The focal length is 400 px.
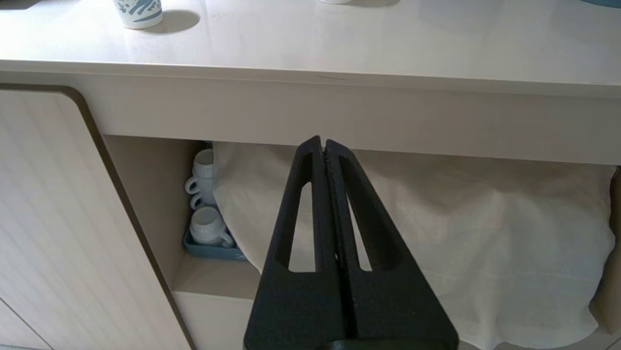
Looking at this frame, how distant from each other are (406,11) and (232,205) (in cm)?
43.8

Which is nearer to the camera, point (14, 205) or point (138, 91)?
point (138, 91)

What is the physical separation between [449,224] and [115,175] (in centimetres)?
53.1

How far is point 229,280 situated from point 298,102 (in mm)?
475

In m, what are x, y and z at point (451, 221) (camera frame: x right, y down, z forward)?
(0.236, 0.078, 0.682)

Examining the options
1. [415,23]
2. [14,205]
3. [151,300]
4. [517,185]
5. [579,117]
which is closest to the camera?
[579,117]

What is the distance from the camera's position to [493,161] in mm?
711

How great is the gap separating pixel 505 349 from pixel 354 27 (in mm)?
692

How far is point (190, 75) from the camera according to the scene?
1.362 ft

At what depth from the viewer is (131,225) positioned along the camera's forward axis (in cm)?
59.4

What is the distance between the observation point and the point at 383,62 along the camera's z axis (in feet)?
1.357

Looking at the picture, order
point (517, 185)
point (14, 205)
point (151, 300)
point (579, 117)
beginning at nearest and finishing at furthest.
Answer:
point (579, 117) → point (14, 205) → point (517, 185) → point (151, 300)

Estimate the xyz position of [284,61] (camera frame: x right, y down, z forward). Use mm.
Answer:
(-28, -120, 414)

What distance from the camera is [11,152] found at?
0.513 m

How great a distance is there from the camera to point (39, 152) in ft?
1.664

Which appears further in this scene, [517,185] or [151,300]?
[151,300]

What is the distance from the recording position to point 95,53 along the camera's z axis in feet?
1.408

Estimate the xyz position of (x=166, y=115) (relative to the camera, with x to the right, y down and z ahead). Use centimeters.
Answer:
(-17.1, -7.1, 45.9)

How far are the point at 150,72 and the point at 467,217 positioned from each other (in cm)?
54.0

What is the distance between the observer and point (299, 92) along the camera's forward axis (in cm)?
41.9

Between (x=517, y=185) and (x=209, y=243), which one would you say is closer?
(x=517, y=185)

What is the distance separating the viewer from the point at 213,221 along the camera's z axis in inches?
30.84

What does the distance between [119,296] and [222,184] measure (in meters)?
0.308
